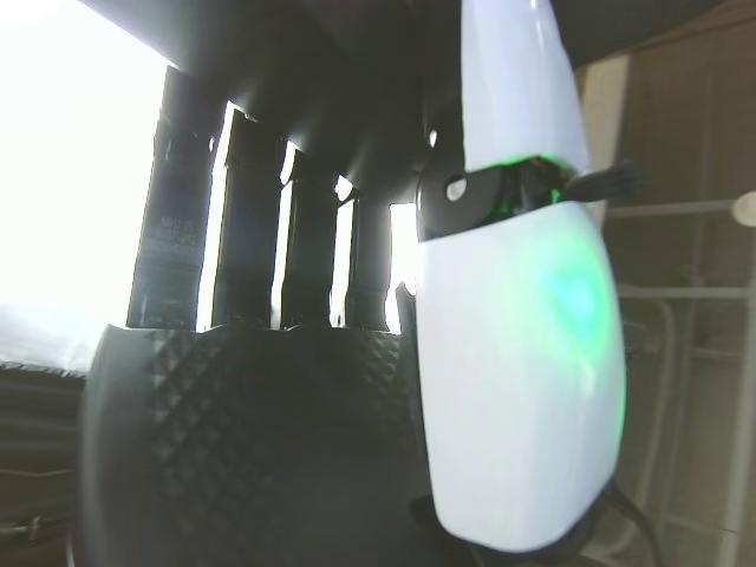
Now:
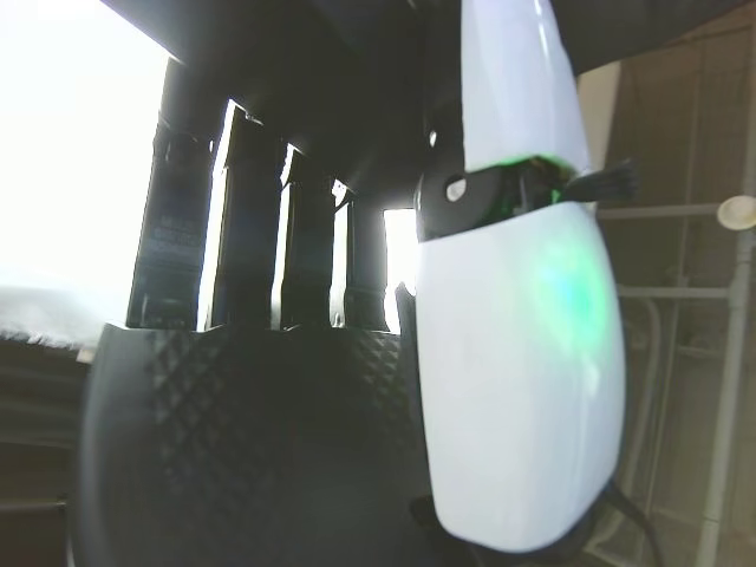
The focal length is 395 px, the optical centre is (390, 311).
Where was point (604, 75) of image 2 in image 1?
[612, 69]
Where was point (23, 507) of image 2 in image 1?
out of view
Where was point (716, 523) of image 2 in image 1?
[735, 535]
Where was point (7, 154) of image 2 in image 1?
out of view
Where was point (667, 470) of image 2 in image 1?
[683, 478]
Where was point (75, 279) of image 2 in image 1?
[12, 287]
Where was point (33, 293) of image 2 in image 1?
out of view
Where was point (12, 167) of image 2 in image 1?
out of view
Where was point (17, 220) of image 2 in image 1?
out of view
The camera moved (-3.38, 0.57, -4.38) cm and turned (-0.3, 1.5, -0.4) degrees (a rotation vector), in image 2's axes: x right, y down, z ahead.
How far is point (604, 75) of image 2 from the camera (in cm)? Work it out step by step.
In image 1: (612, 69)
Lens distortion: too large to triangulate
Estimated depth ≈ 221.0 cm
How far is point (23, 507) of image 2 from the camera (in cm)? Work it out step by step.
In image 1: out of view, so can't triangulate
Estimated depth ≈ 43.5 cm
